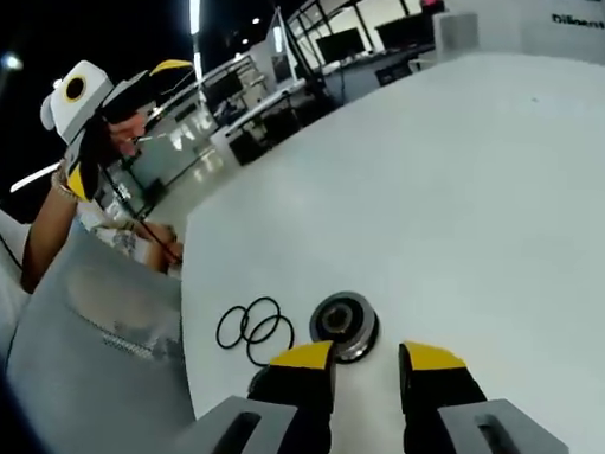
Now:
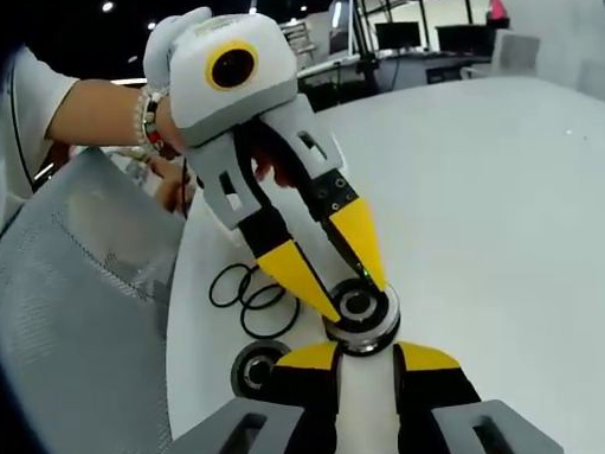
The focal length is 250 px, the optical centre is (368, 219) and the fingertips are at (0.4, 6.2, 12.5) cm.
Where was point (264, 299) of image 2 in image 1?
[263, 331]
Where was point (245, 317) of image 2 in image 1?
[251, 351]
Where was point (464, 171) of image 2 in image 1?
[423, 167]
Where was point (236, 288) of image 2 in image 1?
[238, 328]
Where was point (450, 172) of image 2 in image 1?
[410, 172]
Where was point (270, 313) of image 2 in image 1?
[271, 343]
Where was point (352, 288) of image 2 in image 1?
[330, 304]
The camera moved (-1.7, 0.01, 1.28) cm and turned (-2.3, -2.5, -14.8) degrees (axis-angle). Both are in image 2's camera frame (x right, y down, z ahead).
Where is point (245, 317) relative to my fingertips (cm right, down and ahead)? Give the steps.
In image 1: (251, 351)
Lens distortion: too large to triangulate
Depth ≈ 15.0 cm
Right of the camera ≈ -8.5 cm
Down from the camera ≈ 6.8 cm
From the fingertips = (right, down, depth) − fingertips = (-8.5, 6.8, 15.0) − (0.4, 6.2, 12.5) = (-8.9, 0.6, 2.5) cm
Would the fingertips close on that exact spot? no
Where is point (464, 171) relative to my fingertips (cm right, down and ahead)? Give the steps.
In image 1: (423, 167)
Lens distortion: too large to triangulate
Depth ≈ 24.6 cm
Right of the camera ≈ 10.2 cm
Down from the camera ≈ -5.1 cm
From the fingertips = (right, down, depth) − fingertips = (10.2, -5.1, 24.6) − (0.4, 6.2, 12.5) = (9.8, -11.3, 12.1) cm
Would the fingertips close on that exact spot? no
